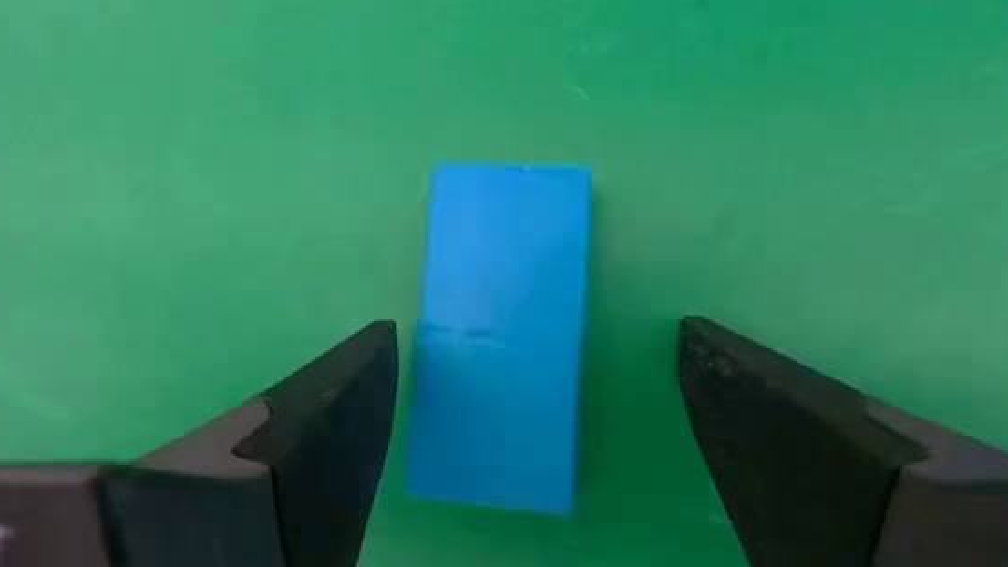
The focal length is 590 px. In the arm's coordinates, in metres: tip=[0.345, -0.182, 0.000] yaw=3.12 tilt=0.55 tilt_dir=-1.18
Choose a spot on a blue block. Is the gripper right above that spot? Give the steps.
Blue block: at (500, 334)
Spot straight below the gripper: (535, 343)
Offset right in the image ≈ -0.005 m
Offset up in the image ≈ 0.002 m
Image right, in the arm's axes = (cos(yaw), sin(yaw)) = (cos(3.12), sin(3.12)) = (-1.000, 0.022)
Image up, in the arm's axes = (-sin(yaw), cos(yaw)) = (-0.022, -1.000)
Move = offset right × image right + offset up × image up = -0.005 × (-1.000, 0.022) + 0.002 × (-0.022, -1.000) = (0.005, -0.002) m
Target = tip + move = (0.345, -0.182) + (0.005, -0.002) = (0.350, -0.184) m
Distance to move = √(0.005² + (-0.002)²) = 0.005 m
Lined up (within 0.02 m)? 0.005 < 0.02, so yes
